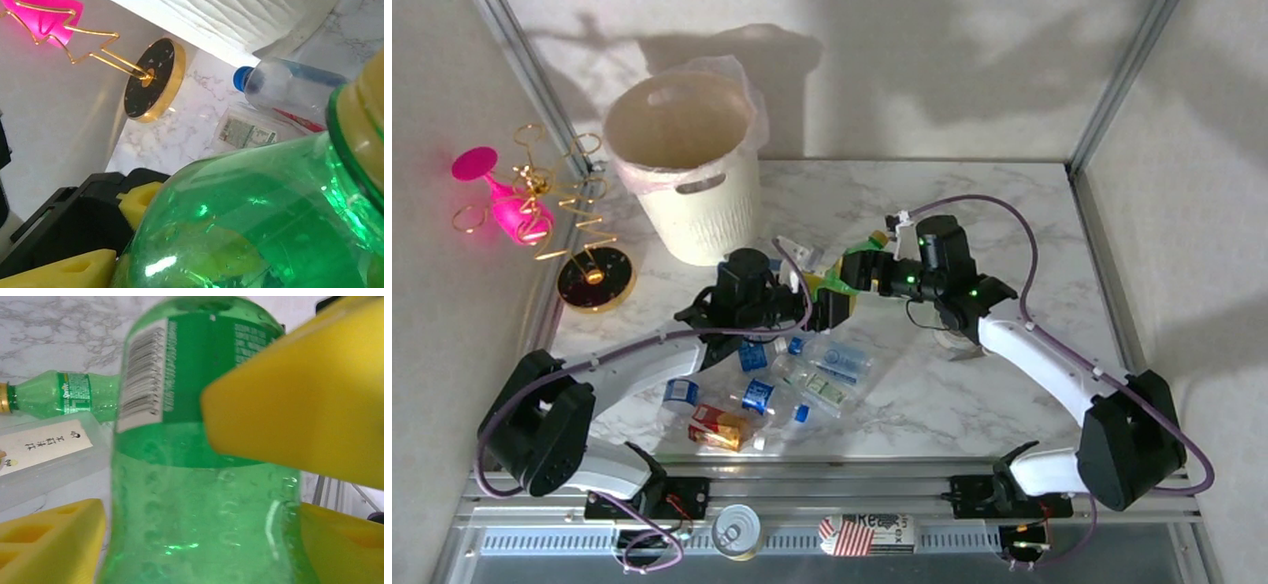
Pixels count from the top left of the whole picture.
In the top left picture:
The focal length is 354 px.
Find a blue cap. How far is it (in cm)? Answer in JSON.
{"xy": [241, 78], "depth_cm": 39.5}
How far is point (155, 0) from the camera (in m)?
0.327
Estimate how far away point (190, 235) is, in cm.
6.6
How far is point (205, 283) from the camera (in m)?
0.060
